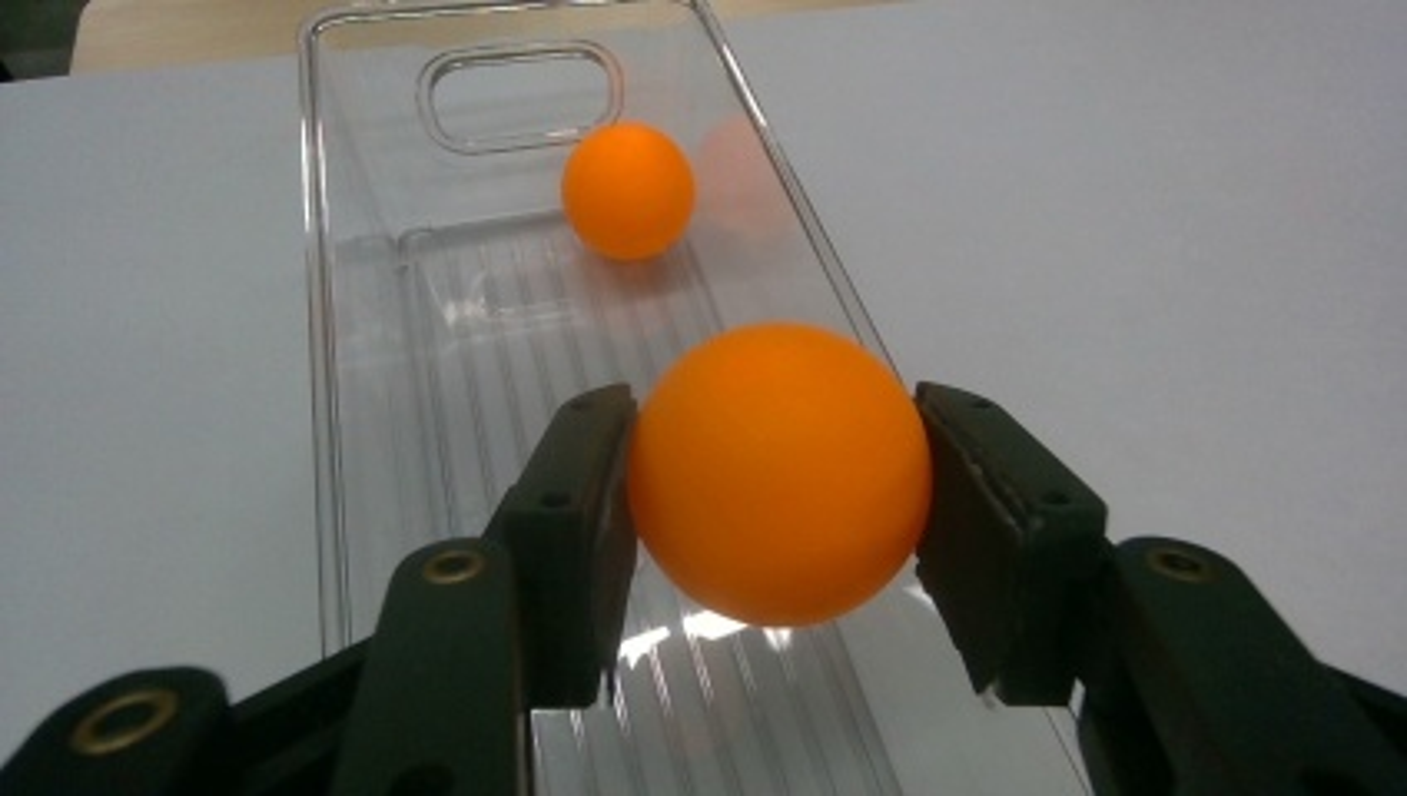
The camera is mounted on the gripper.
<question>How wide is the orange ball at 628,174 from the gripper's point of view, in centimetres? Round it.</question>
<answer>4</answer>
